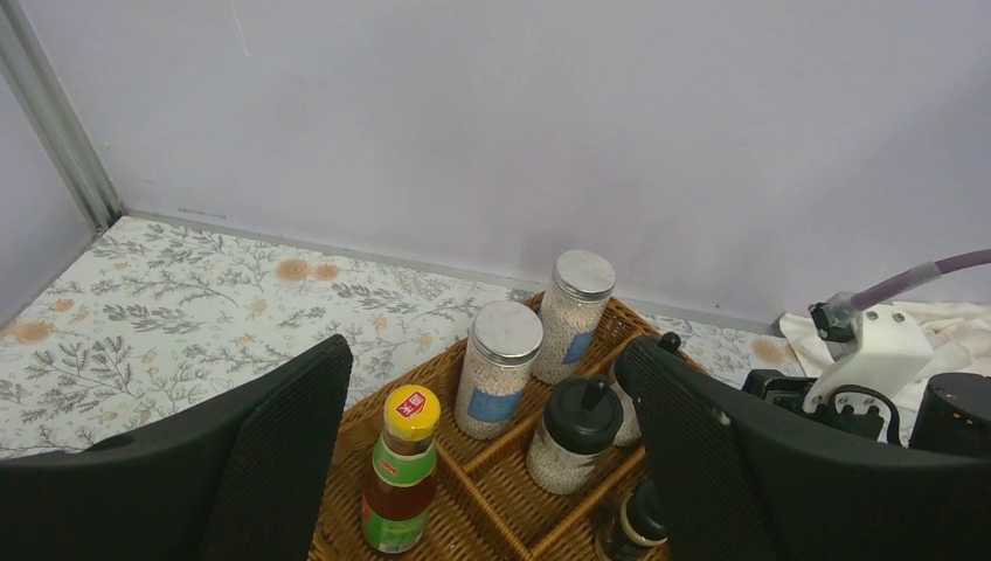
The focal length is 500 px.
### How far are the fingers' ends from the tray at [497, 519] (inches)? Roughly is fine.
Approximately 12 in.

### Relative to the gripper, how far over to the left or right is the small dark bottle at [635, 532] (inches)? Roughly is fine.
4 in to the right.

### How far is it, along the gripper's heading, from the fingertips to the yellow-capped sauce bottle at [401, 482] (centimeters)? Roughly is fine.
Approximately 3 cm.

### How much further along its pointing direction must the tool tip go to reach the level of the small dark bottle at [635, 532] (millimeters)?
Approximately 18 mm.

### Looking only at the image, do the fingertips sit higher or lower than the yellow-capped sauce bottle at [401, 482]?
Higher.

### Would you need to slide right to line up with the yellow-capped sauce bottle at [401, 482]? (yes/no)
No.

